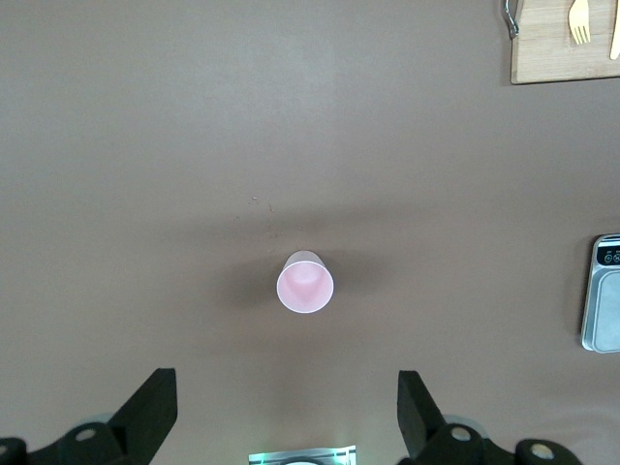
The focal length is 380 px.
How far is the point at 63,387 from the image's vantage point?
61.1 centimetres

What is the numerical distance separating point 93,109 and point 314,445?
64.7cm

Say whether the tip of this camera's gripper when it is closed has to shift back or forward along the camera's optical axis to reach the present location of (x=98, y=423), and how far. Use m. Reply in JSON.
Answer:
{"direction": "back", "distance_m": 0.055}

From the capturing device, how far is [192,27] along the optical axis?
48.0 cm

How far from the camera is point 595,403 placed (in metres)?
0.685

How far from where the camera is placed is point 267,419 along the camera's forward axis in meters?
0.654

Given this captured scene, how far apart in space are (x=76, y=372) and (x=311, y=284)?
413mm

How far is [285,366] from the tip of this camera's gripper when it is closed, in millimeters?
489

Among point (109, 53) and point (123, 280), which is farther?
point (123, 280)

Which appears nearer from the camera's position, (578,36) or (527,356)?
(578,36)

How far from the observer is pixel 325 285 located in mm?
525

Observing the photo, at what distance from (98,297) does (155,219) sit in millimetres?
158

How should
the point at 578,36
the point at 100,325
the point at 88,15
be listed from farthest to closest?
the point at 100,325
the point at 578,36
the point at 88,15

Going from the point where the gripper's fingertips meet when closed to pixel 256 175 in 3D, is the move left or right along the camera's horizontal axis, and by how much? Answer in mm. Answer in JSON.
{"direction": "left", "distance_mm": 71}

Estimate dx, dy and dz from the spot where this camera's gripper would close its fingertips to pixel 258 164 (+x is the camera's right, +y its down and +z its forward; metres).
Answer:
(-0.067, -0.165, 0.369)

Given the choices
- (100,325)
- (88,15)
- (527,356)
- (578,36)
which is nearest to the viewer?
(88,15)

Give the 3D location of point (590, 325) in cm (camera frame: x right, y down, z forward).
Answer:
(45.9, 14.8, 61.6)

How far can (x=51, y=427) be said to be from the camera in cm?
63.0

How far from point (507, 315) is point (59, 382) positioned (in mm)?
747

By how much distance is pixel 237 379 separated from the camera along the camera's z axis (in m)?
0.628

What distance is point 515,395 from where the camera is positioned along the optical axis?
0.670 m

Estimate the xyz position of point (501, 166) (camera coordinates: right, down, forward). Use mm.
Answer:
(280, -105, 554)

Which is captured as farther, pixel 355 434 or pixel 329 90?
pixel 355 434

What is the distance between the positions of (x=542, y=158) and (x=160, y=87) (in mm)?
554

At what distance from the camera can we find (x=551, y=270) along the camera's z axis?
0.606 metres

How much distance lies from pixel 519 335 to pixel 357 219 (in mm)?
353

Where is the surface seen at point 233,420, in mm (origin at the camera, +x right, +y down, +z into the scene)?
(-138, 321, 650)
